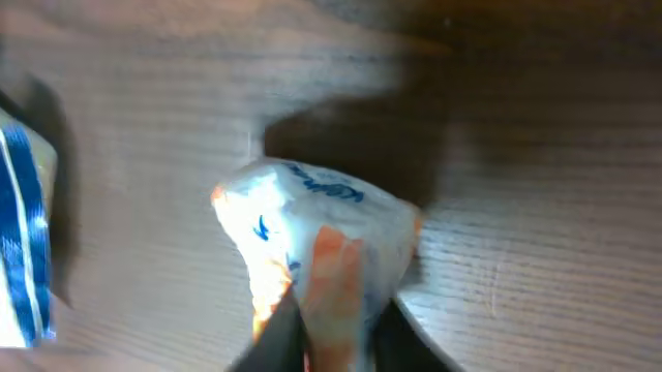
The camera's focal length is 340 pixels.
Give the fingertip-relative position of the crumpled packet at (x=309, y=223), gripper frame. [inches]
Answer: left by 0.2, up by 1.3 and back by 0.3
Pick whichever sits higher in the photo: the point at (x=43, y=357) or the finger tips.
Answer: the finger tips
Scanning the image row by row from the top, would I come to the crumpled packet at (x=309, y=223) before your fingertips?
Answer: yes
